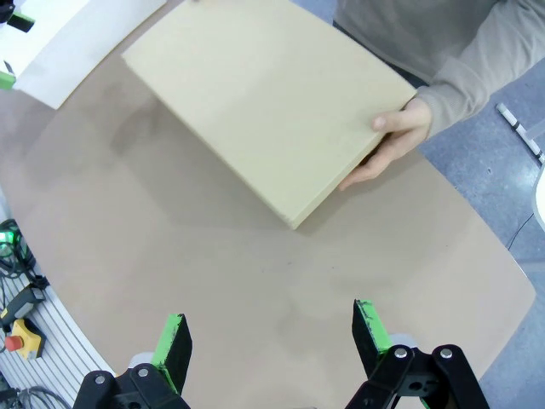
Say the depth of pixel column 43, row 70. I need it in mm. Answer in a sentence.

Pixel column 43, row 70 lies at roughly 404 millimeters from the camera.

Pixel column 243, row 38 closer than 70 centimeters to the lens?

Yep

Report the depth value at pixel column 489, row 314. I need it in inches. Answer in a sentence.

The estimated depth of pixel column 489, row 314 from the camera is 15.5 inches.

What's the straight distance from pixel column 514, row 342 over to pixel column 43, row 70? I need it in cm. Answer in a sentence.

From pixel column 514, row 342 to pixel column 43, row 70 it is 203.0 centimeters.

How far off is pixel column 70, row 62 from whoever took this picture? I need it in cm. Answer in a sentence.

The range from the camera to pixel column 70, row 62 is 44.8 centimeters.

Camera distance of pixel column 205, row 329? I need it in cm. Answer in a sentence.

The z-distance from the camera to pixel column 205, row 329 is 42.4 centimeters.

